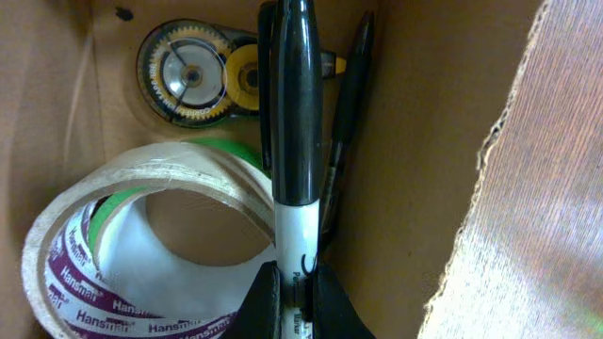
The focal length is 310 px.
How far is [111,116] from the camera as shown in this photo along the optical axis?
15.1cm

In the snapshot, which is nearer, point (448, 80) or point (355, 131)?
point (448, 80)

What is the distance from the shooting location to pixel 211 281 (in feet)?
0.57

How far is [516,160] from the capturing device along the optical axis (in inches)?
7.22

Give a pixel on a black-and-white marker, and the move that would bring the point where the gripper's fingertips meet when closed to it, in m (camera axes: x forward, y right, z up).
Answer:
(294,113), offset (-0.024, -0.001, 0.047)

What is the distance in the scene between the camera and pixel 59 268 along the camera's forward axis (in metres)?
0.10

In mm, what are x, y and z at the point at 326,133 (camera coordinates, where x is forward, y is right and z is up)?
(164, 13, 20)

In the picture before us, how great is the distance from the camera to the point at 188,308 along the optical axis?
0.479ft

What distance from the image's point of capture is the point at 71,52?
12.6 centimetres

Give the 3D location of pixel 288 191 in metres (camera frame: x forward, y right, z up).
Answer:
(0.076, -0.003, -0.005)

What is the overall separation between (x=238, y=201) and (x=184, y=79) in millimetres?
80

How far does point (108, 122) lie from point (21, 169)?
0.05 metres

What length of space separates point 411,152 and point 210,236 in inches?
5.01

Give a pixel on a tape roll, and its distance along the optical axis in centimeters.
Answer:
[142, 236], 16.3 centimeters

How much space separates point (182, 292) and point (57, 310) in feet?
0.20

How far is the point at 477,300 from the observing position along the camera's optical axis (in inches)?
8.78

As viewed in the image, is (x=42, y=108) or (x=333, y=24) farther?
(x=333, y=24)

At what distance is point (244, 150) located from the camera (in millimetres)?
155

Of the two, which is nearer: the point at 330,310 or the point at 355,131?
the point at 330,310
